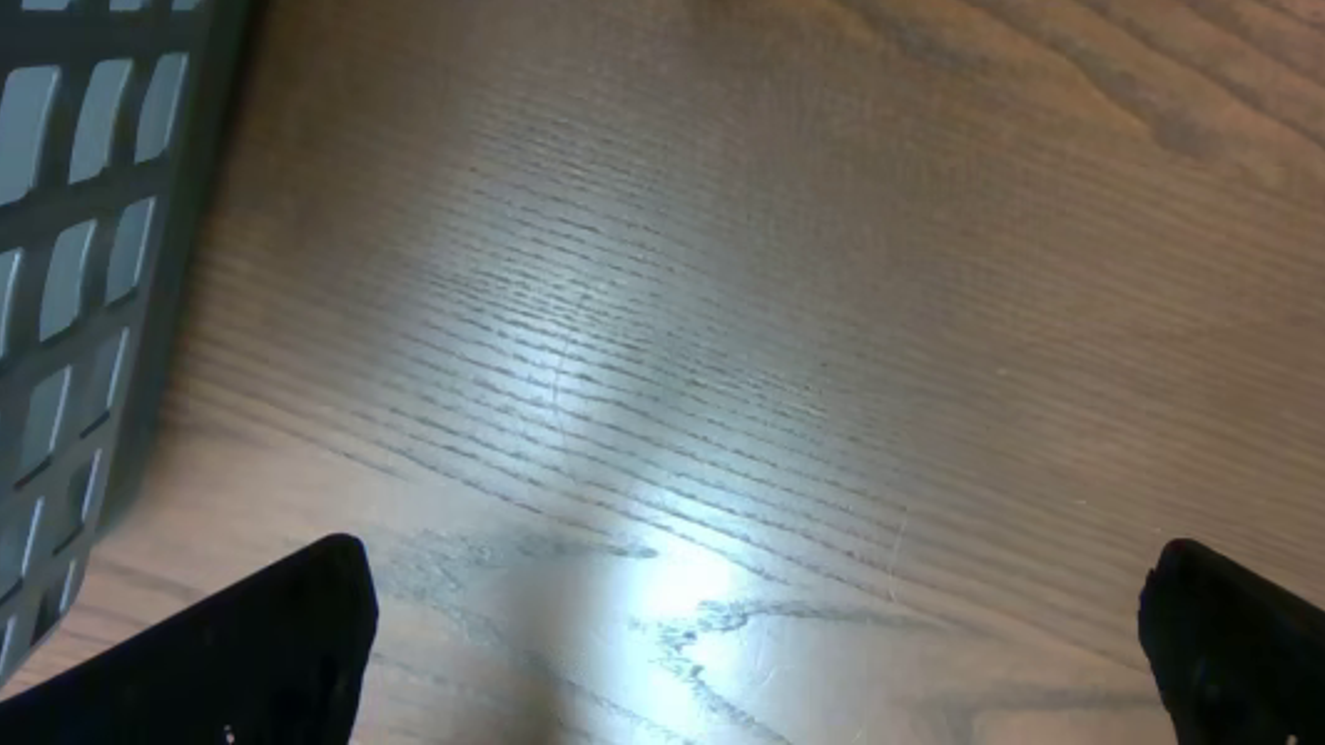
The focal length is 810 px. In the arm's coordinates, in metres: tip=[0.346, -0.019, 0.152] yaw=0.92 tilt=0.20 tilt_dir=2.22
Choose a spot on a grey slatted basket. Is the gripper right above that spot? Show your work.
Grey slatted basket: at (53, 145)
Where the gripper would land: (722, 270)
Offset right in the image ≈ -0.127 m
Offset up in the image ≈ 0.044 m
Image right, in the arm's axes = (cos(yaw), sin(yaw)) = (cos(0.92), sin(0.92)) = (0.606, 0.796)
Image up, in the arm's axes = (-sin(yaw), cos(yaw)) = (-0.796, 0.606)
Move = offset right × image right + offset up × image up = -0.127 × (0.606, 0.796) + 0.044 × (-0.796, 0.606) = (-0.112, -0.074) m
Goal = tip + move = (0.346, -0.019) + (-0.112, -0.074) = (0.234, -0.093) m
Length of the move = √((-0.112)² + (-0.074)²) = 0.134 m
Lined up (within 0.02 m)? 0.134 ≥ 0.02, so no
